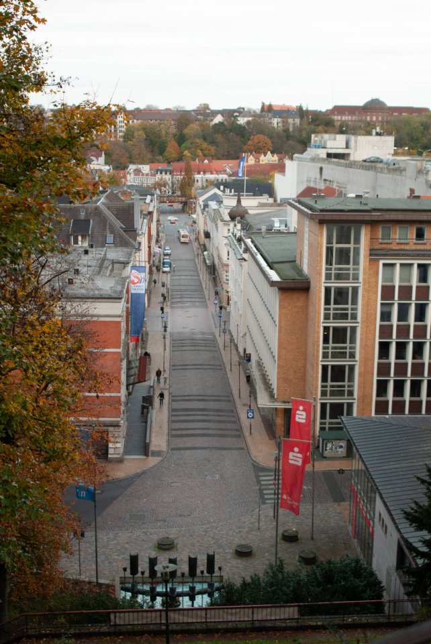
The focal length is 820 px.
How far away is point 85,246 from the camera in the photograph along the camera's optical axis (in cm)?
6253

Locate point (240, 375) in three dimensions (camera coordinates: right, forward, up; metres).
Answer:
(1.87, 60.97, -3.96)

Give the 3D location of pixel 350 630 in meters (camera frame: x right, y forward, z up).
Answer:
(3.53, 21.44, -8.04)

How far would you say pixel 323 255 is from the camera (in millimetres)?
42812

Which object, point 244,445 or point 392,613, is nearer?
point 392,613

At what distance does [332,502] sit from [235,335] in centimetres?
3512

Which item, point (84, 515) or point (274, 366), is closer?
point (84, 515)

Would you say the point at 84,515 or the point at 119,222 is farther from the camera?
the point at 119,222

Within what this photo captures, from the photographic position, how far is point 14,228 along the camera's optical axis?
15789mm

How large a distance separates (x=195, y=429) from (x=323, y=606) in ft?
87.7

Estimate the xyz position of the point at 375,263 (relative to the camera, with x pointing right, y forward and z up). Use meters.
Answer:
(8.35, 42.88, 3.06)

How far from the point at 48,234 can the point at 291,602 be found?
42.9 feet

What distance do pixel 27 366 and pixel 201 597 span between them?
575 inches

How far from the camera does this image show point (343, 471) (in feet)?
136

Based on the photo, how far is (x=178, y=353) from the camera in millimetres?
69188

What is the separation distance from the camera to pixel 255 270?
5894cm

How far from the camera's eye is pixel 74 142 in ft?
56.2

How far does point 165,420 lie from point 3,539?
34237 mm

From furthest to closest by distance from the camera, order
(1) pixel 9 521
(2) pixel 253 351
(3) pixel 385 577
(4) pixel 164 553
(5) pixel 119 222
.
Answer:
(5) pixel 119 222 > (2) pixel 253 351 > (4) pixel 164 553 > (3) pixel 385 577 > (1) pixel 9 521

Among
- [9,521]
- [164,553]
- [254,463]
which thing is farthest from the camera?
[254,463]

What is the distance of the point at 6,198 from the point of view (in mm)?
15484

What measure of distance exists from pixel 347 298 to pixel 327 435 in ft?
24.3

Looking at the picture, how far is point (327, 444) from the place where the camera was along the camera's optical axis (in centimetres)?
4381
